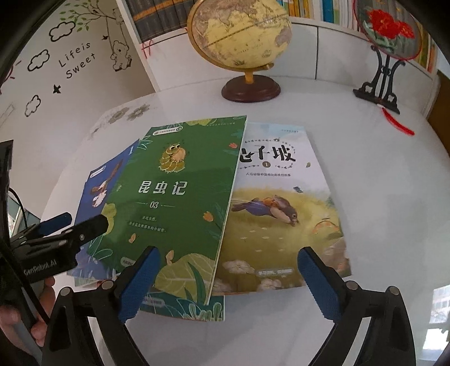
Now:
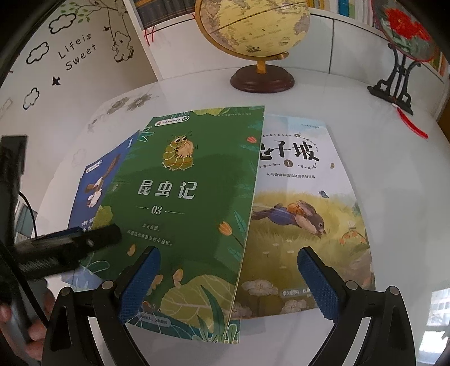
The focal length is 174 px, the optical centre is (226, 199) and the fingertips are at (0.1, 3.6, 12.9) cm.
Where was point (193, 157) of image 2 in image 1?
[185, 161]
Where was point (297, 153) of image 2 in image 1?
[275, 155]
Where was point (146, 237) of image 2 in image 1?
[145, 227]
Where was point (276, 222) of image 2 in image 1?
[253, 213]
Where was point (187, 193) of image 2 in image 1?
[179, 190]
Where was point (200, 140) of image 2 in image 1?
[191, 147]
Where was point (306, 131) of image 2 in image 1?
[286, 135]
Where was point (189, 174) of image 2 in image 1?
[181, 175]
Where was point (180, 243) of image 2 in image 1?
[172, 229]
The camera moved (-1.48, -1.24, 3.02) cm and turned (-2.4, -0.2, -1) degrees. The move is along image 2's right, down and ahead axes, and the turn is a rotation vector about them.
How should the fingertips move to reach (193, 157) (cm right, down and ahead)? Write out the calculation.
Match in image 1: (185, 161)
Lens distortion: small
Without the rotation = (185, 161) rotated by (2.4, 0.2, 1) degrees = (186, 153)
Disparity in x = 186 − 193 = -7 px, too small to triangulate
Depth by eye ≈ 16.3 cm
Right of the camera ≈ -3.2 cm
Down from the camera ≈ -4.1 cm
From the fingertips = (right, down, depth) − fingertips = (-3.2, -4.1, 16.3) − (0.1, 3.6, 12.9) = (-3.3, -7.7, 3.4) cm
Between the fingers? no
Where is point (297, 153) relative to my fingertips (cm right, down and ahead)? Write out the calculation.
Match in image 1: (275, 155)
Lens distortion: too large to triangulate
Depth by eye ≈ 17.8 cm
Right of the camera ≈ 7.8 cm
Down from the camera ≈ -5.2 cm
From the fingertips = (right, down, depth) − fingertips = (7.8, -5.2, 17.8) − (0.1, 3.6, 12.9) = (7.7, -8.8, 4.9) cm
Between the fingers? no
